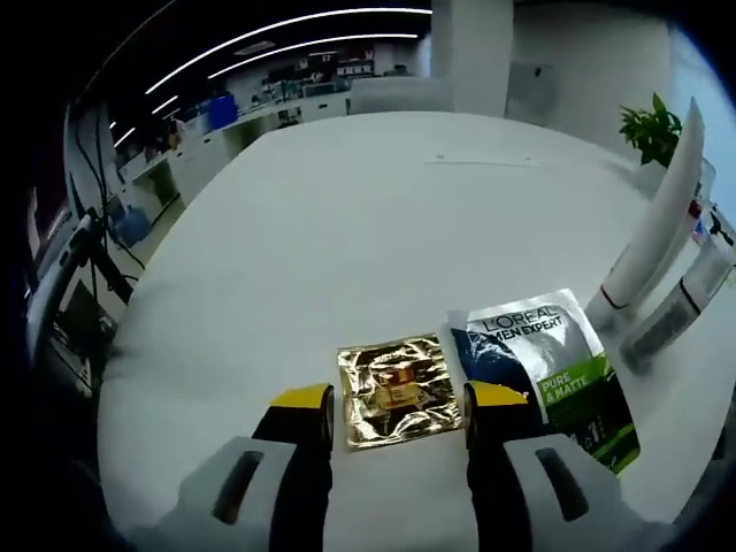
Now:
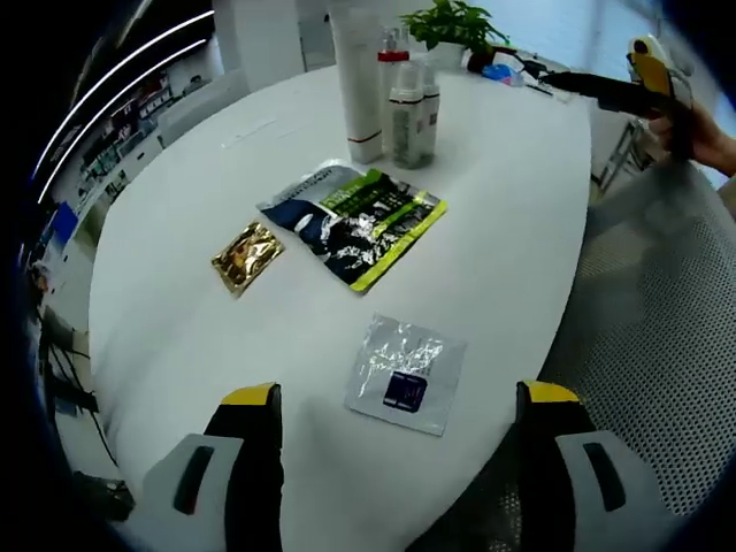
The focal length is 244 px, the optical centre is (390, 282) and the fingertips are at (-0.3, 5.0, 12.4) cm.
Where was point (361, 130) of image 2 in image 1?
[625, 295]
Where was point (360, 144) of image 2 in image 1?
[612, 308]
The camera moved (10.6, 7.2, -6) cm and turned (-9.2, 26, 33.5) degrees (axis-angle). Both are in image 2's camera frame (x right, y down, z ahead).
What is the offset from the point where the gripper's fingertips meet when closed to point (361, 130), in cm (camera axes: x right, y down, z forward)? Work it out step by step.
Match in image 1: (625, 295)
Lens distortion: too large to triangulate
Depth by eye ≈ 21.7 cm
Right of the camera ≈ -3.1 cm
Down from the camera ≈ -15.9 cm
Offset = (right, down, depth) - fingertips = (-3.1, -15.9, 21.7) - (-0.3, 5.0, 12.4) = (-2.8, -20.9, 9.3) cm
Between the fingers? no
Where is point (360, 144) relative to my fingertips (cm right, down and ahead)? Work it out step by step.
Match in image 1: (612, 308)
Lens distortion: too large to triangulate
Depth by eye ≈ 23.1 cm
Right of the camera ≈ -3.3 cm
Down from the camera ≈ -14.9 cm
Offset = (right, down, depth) - fingertips = (-3.3, -14.9, 23.1) - (-0.3, 5.0, 12.4) = (-3.0, -19.9, 10.7) cm
Between the fingers? no
